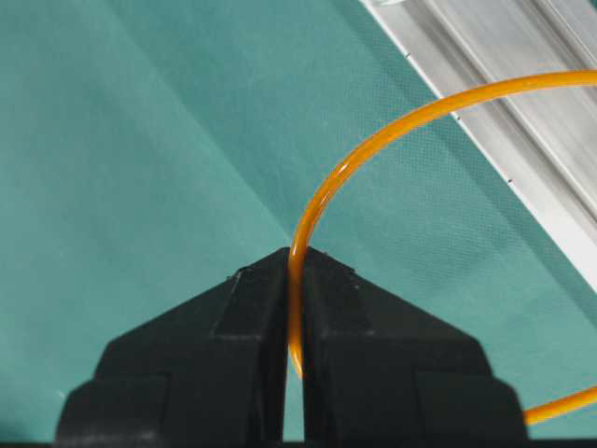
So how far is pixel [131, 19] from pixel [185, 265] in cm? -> around 11.9cm
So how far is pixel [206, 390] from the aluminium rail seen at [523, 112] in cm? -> around 18.4cm
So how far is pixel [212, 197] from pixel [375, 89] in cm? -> around 9.2cm
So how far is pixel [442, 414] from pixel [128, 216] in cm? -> around 25.7cm
